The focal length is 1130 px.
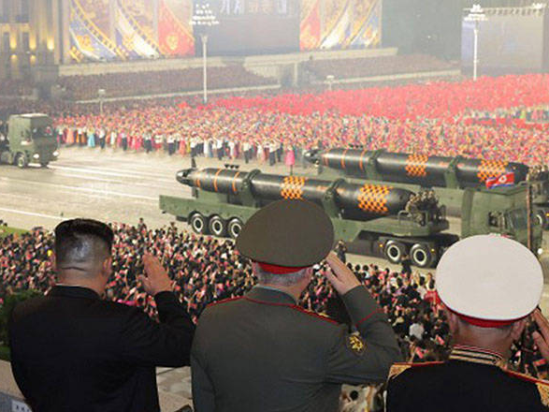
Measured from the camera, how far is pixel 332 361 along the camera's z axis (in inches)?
181

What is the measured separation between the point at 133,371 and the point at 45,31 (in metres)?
50.7

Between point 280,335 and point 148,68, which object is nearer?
point 280,335

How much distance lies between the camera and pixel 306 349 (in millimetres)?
4592

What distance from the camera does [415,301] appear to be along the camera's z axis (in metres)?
15.2

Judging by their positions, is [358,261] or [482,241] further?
[358,261]

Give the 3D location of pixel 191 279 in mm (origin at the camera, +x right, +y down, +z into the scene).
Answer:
(-1210, 1067, 16472)

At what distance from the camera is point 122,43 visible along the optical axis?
59572mm

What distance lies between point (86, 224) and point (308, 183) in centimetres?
2137

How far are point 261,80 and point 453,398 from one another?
63783 mm

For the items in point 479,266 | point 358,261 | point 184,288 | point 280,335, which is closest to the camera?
point 479,266

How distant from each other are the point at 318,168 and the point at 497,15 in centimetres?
3559

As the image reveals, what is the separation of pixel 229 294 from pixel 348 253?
11.0m

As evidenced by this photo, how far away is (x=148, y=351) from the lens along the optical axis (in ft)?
16.2

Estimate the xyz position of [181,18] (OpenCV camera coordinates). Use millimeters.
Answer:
(-5158, -10446, 63095)

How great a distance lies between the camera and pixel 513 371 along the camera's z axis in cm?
393

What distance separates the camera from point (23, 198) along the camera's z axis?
33.4 m

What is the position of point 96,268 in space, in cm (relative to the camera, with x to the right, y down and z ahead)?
(-79, 28, 504)

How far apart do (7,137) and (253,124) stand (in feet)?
32.5

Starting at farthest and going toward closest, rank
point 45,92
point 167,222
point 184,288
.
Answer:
point 45,92 → point 167,222 → point 184,288

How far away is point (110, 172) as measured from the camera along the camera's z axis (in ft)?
123

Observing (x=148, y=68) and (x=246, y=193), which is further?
(x=148, y=68)

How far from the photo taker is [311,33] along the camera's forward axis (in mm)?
70223
